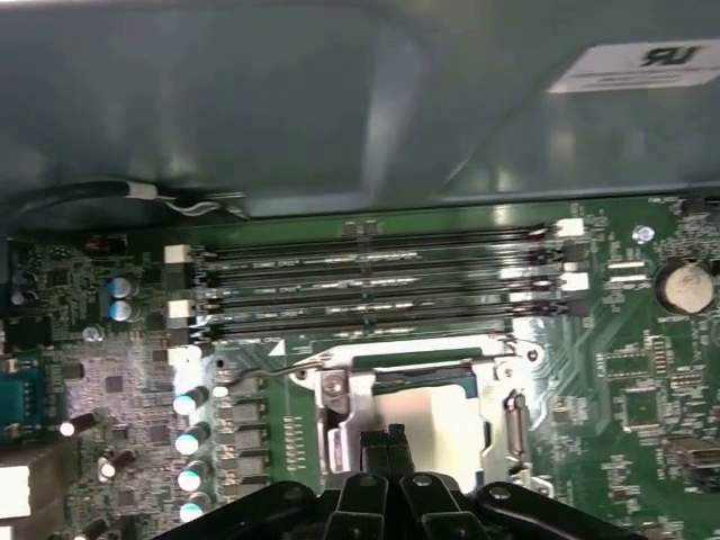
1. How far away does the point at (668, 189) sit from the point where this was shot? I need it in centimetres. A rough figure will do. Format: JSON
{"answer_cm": 18}
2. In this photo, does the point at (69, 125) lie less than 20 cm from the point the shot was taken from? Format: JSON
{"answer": true}
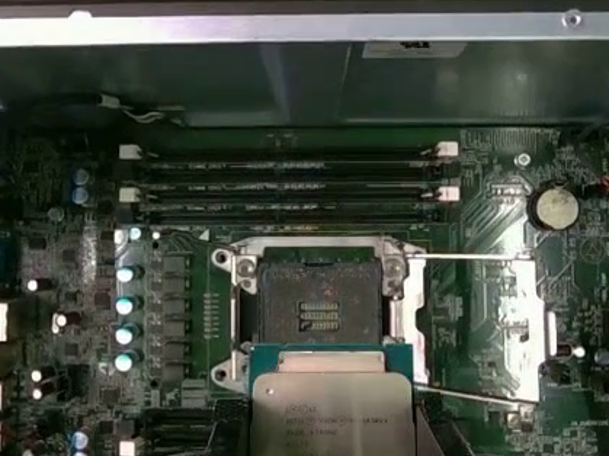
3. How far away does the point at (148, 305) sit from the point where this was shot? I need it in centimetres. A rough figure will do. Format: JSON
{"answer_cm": 28}
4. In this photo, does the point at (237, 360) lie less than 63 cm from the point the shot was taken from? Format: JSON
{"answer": true}
